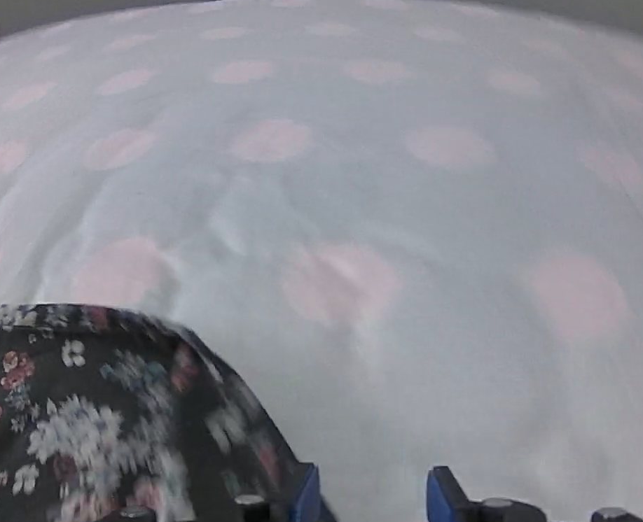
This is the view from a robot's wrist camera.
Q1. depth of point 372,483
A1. 215 millimeters

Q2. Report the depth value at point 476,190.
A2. 369 millimeters

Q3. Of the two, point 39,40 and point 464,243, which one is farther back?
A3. point 39,40

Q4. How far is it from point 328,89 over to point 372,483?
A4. 397 millimeters

